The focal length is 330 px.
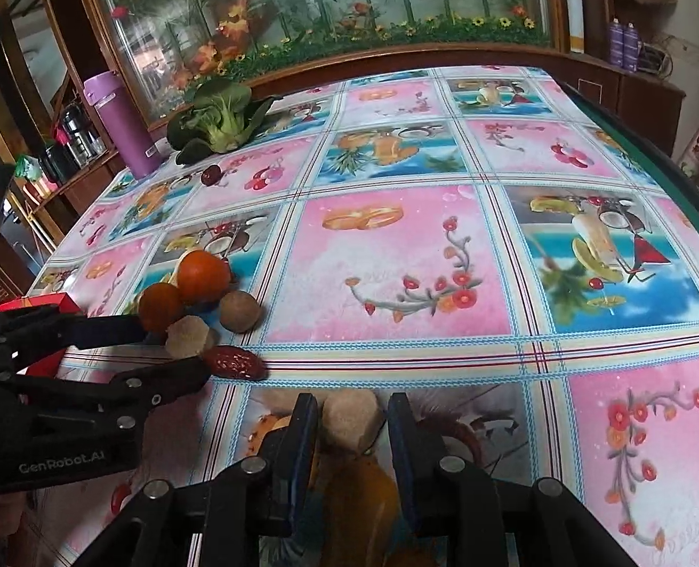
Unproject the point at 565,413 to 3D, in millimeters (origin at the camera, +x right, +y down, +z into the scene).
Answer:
(87, 50, 103)

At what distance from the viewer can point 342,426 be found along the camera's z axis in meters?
0.113

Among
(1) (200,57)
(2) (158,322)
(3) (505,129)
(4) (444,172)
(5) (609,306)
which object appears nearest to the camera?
(5) (609,306)

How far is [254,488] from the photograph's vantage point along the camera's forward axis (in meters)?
0.067

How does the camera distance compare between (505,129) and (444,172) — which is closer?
(444,172)

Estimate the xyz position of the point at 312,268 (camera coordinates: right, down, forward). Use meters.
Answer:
(-0.022, -0.009, 0.193)

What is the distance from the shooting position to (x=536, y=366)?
0.121 m

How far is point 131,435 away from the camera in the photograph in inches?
3.33

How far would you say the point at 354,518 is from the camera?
97 millimetres

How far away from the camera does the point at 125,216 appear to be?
36.6 centimetres

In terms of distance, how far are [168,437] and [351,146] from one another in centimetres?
29.0

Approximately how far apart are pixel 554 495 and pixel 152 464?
6.69 inches

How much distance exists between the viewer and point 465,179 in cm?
22.6

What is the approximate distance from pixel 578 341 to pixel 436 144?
22.1cm

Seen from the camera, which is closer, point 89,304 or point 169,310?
point 169,310

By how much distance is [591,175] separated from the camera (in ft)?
0.680

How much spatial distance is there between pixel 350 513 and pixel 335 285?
0.116m

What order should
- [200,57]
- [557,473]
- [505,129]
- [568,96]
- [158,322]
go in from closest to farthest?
1. [557,473]
2. [158,322]
3. [505,129]
4. [568,96]
5. [200,57]

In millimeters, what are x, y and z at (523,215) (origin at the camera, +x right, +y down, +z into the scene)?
(112, -46, 188)

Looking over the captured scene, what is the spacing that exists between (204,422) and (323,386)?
0.205 ft

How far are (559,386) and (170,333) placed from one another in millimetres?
193

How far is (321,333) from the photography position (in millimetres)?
159

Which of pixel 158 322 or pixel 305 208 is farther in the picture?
pixel 305 208
